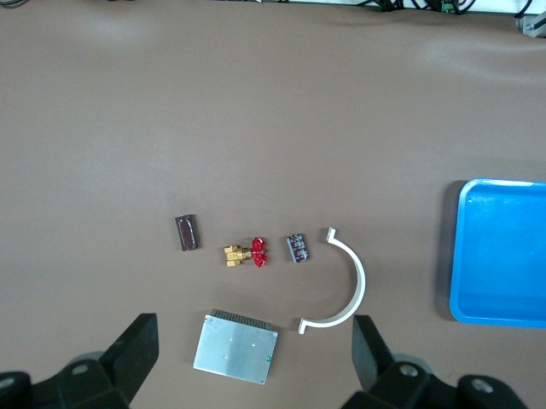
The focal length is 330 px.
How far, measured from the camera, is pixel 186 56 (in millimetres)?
593

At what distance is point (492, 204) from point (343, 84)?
358 millimetres

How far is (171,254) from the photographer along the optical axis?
604 mm

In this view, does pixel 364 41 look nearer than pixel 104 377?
No

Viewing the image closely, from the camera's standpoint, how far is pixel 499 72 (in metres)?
0.61

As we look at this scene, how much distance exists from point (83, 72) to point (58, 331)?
1.562 ft

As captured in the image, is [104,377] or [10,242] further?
[10,242]

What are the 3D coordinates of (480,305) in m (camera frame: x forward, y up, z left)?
(0.614, -0.183, -0.384)

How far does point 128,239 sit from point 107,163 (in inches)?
5.60

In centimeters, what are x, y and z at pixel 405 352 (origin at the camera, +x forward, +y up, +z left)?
(62.1, -27.3, -24.6)

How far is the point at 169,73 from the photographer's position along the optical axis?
1.944ft

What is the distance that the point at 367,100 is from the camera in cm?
60.4

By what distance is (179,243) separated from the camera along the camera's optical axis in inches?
23.76

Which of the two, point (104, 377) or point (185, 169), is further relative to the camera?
point (185, 169)

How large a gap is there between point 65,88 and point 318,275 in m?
0.57

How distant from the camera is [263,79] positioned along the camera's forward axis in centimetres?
59.8

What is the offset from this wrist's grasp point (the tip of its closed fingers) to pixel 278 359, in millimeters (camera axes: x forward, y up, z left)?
(450, -220, -16)

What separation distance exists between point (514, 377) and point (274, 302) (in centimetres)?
48.4

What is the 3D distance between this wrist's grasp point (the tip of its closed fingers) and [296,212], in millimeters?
448

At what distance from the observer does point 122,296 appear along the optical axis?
60.4cm

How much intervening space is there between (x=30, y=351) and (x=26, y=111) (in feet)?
1.44

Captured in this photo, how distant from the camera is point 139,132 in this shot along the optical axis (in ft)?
1.95

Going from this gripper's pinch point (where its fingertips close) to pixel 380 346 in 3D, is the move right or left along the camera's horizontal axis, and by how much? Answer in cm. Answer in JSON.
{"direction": "right", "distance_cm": 4.9}

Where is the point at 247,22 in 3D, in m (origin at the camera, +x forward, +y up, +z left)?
(0.594, 0.336, 0.050)

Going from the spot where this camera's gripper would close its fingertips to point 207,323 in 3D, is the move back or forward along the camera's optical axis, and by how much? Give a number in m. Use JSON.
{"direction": "forward", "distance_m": 0.407}
